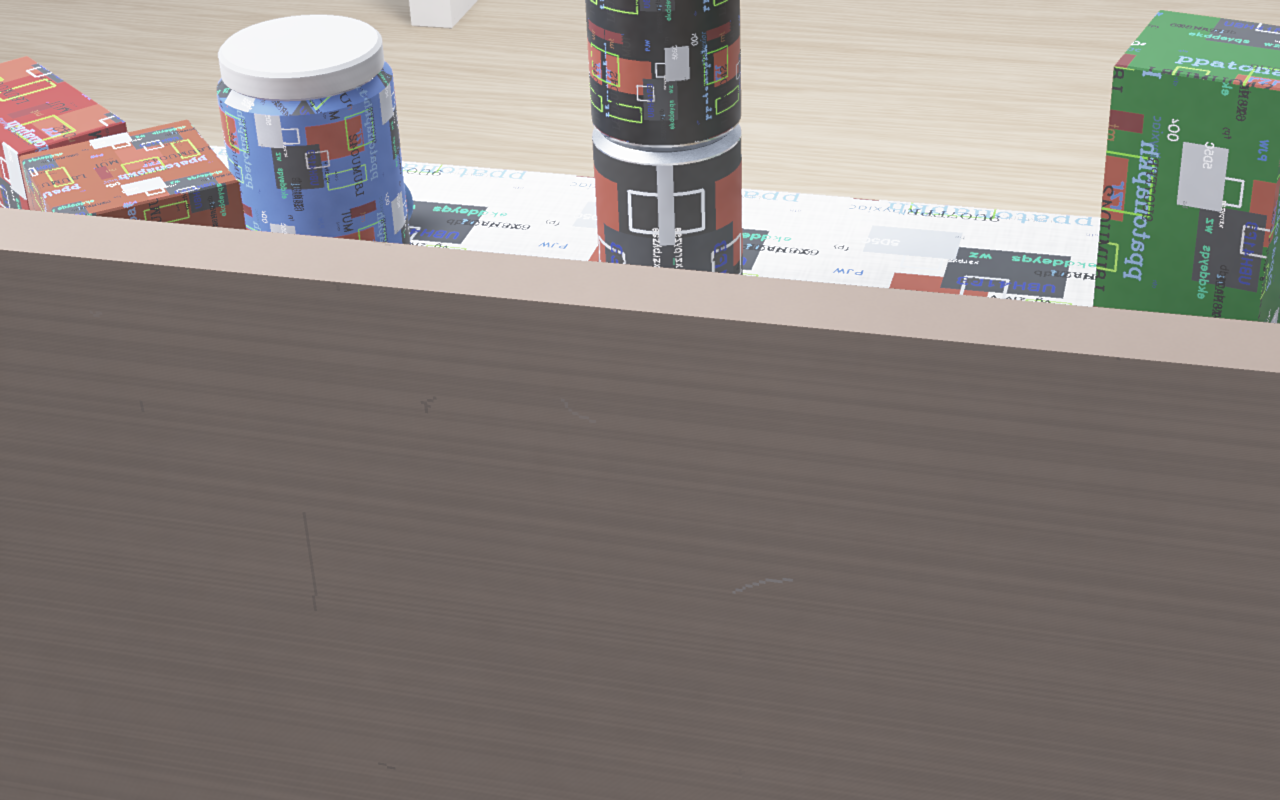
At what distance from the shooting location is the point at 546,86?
3.68m

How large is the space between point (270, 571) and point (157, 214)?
329 mm

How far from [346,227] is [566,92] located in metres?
2.66

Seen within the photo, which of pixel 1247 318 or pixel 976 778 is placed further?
pixel 1247 318

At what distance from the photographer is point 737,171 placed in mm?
1015

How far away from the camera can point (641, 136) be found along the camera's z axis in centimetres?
98.3

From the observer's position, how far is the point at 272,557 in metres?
0.49

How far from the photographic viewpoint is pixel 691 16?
952 mm

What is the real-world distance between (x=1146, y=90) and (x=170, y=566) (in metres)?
0.52

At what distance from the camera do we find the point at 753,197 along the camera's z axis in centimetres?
119.5

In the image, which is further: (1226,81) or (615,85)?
(615,85)

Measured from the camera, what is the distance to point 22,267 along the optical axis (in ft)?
1.54

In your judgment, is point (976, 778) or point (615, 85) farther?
point (615, 85)

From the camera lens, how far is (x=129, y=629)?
521 millimetres

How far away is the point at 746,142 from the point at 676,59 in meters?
2.50

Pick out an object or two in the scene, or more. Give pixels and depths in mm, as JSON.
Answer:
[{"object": "box", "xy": [1193, 172], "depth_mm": 881}]

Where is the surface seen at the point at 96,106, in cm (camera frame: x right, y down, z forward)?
(-30.5, -16.5, 115.3)

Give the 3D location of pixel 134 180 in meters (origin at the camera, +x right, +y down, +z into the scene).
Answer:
(-0.198, -0.086, 0.803)
